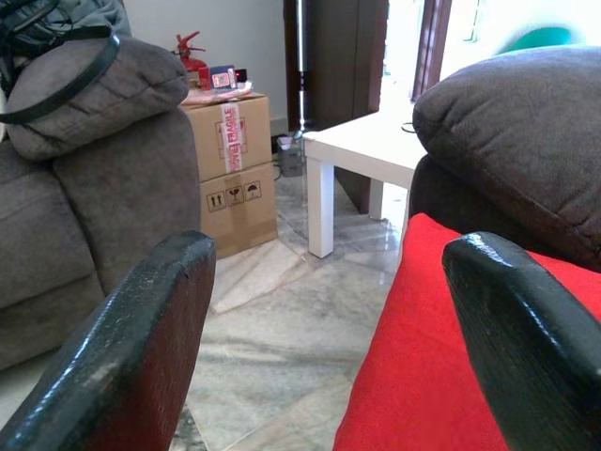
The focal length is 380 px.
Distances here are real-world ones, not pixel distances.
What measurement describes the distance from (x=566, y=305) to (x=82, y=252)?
0.725m

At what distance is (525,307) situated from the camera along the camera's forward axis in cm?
6.7

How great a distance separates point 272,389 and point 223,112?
63.4 centimetres

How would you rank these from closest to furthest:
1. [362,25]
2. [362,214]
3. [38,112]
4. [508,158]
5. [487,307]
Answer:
[487,307] → [508,158] → [38,112] → [362,25] → [362,214]

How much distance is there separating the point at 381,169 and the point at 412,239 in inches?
17.53

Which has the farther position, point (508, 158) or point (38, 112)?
point (38, 112)

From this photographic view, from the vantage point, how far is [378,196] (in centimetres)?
121.8

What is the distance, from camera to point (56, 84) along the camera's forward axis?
0.551 meters

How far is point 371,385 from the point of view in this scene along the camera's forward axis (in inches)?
12.78

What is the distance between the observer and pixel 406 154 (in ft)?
2.581

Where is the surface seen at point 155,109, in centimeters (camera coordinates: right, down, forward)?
(-23.7, -18.1, 61.7)

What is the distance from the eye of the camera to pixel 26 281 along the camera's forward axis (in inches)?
24.11

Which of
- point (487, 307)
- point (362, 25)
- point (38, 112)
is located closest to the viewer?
point (487, 307)

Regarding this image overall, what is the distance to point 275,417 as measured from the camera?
68.4 cm

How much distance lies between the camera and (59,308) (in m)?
0.684

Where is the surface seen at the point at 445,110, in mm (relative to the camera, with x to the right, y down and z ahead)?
(142, -110, 378)

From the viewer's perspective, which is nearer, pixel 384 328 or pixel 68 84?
pixel 384 328

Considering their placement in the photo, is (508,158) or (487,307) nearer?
(487,307)

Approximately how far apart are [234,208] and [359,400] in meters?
0.770

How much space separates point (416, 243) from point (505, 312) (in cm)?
29.5

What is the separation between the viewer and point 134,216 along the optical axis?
69.2cm

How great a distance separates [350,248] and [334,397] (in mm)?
480

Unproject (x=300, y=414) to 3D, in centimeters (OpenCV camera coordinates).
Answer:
(-0.2, 35.0, 68.9)
